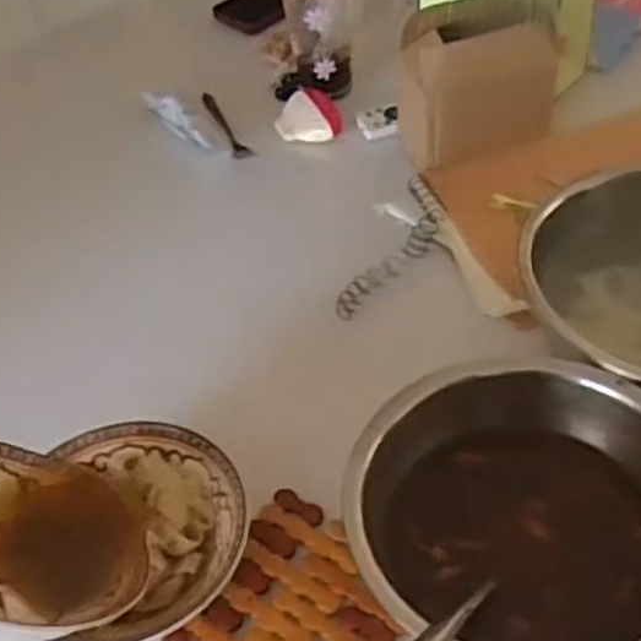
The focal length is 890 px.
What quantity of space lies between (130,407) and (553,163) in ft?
1.74

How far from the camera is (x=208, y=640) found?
597mm

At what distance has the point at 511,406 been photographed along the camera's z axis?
0.61 m

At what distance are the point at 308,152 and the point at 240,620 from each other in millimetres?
573

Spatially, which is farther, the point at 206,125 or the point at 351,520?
the point at 206,125

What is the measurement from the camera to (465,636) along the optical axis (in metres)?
0.56

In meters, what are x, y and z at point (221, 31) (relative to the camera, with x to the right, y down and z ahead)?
(-0.129, -0.374, 1.177)

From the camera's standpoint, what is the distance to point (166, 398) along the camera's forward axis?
1.00m

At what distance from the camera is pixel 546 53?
0.89 meters

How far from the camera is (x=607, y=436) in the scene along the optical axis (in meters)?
0.61

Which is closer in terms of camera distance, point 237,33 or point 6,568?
point 6,568

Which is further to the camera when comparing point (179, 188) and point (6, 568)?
point (179, 188)

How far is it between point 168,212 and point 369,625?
22.76 inches

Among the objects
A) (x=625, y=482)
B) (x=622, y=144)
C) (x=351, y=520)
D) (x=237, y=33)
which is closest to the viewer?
(x=351, y=520)

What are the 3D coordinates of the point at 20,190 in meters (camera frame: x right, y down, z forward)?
(-0.340, -0.146, 1.018)

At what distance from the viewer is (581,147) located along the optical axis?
3.101 feet

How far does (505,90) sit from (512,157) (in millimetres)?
75

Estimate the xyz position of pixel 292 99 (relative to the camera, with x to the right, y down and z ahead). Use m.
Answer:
(-0.033, -0.256, 1.049)

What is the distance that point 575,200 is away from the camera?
723mm

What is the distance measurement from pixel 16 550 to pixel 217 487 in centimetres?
14.8

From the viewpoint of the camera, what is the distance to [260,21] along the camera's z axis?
1166mm

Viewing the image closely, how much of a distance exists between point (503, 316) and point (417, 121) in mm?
241

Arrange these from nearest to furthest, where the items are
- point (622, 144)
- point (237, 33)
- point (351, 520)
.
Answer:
1. point (351, 520)
2. point (622, 144)
3. point (237, 33)
